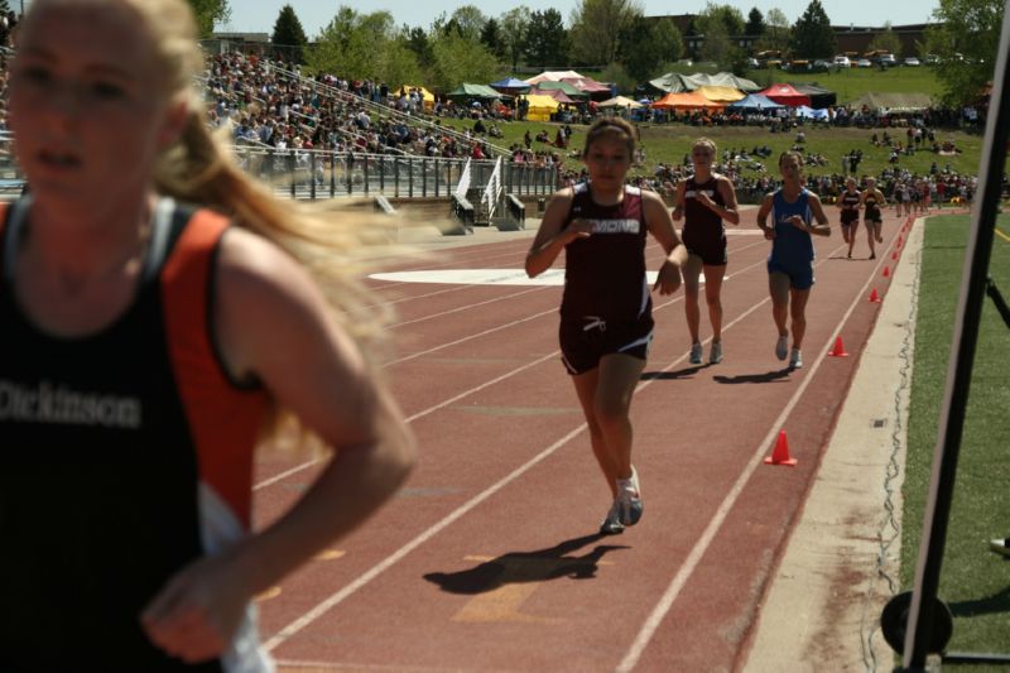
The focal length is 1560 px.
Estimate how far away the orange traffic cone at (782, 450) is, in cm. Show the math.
Endpoints: (781, 430), (781, 465)
Real size ≈ 23.2 cm
Apparent size = 465 - 430 = 35 px
Depth = focal length * real size / apparent size = 1560 * 23.2 / 35 = 1034.1 cm
